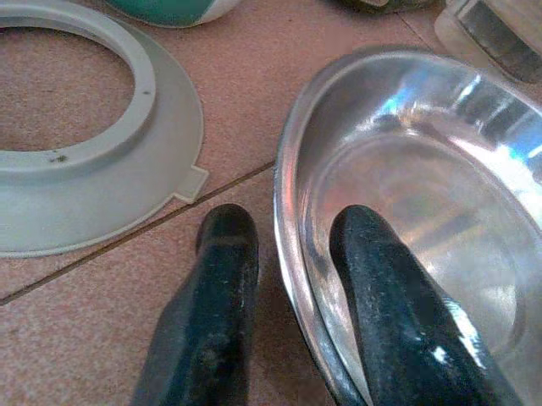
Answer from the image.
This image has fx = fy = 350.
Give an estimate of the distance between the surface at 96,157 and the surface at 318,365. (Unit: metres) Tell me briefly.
Straight-line distance, the surface at 96,157 to the surface at 318,365: 0.080 metres.
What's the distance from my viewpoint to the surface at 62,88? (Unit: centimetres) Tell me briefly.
Relative to the camera, the surface at 62,88 sits at a depth of 11.1 centimetres.
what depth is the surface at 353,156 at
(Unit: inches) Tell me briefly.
The distance from the camera to the surface at 353,156 is 5.8 inches.
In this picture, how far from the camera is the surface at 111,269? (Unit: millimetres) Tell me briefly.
The estimated depth of the surface at 111,269 from the camera is 95 millimetres.
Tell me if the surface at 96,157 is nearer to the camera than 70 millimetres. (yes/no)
No.
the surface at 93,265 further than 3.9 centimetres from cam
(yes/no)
Yes.
